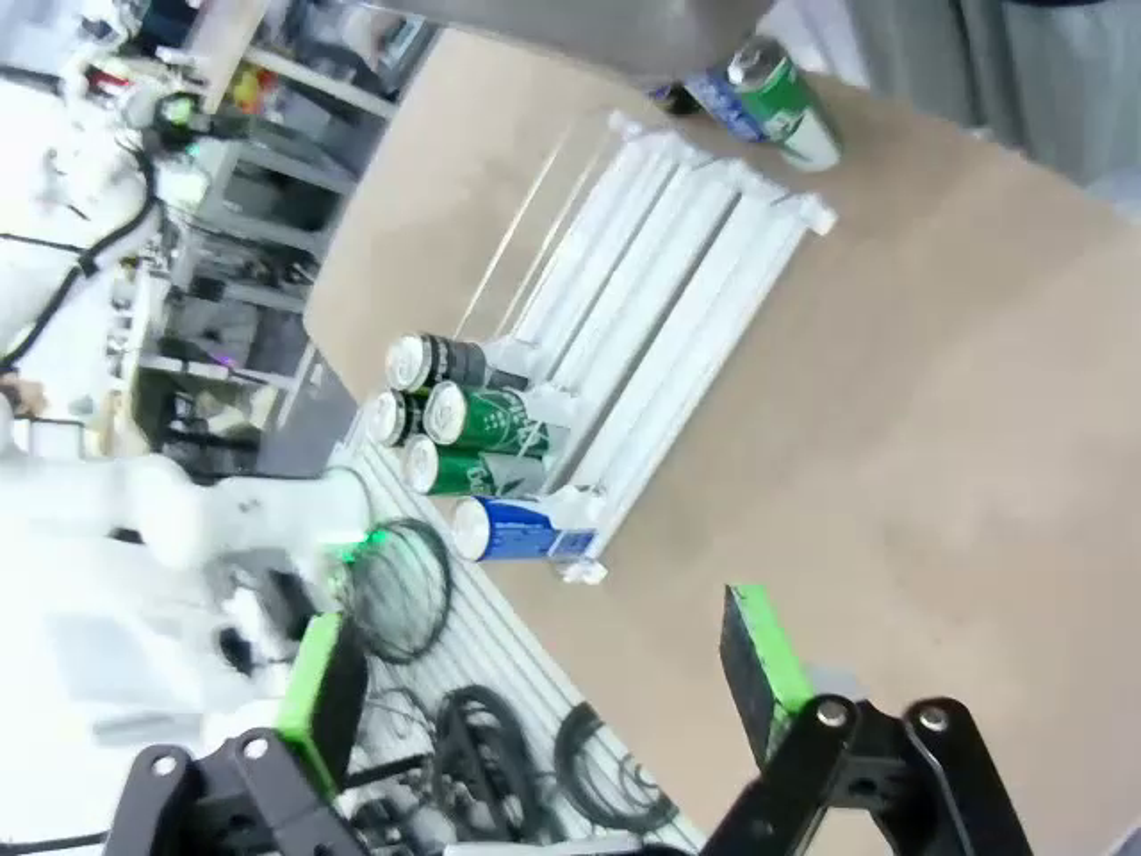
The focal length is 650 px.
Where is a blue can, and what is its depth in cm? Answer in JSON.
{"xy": [715, 97], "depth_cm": 44.8}
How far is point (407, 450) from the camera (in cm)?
54.8
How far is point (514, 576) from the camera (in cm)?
65.0
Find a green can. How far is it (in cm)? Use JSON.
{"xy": [485, 419], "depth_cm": 52.1}
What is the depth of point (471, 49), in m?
0.787
